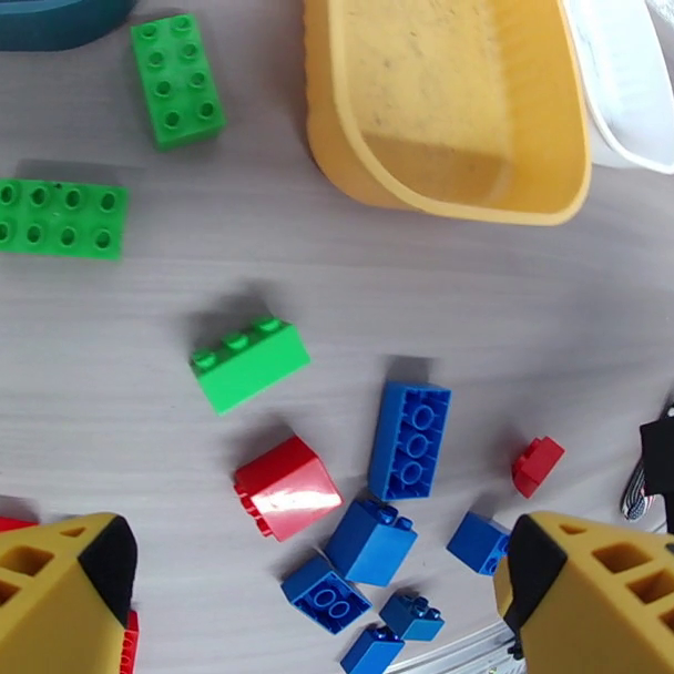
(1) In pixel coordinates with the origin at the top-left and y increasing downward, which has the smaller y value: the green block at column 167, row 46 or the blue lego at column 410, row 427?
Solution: the green block
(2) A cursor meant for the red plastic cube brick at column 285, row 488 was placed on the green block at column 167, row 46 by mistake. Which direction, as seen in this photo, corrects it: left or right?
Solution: right
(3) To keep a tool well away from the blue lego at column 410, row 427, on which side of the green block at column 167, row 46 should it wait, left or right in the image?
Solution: left
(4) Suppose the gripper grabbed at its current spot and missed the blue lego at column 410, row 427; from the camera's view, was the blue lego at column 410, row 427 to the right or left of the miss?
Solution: right
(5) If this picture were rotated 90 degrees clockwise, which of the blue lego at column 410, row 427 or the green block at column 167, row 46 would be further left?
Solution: the blue lego
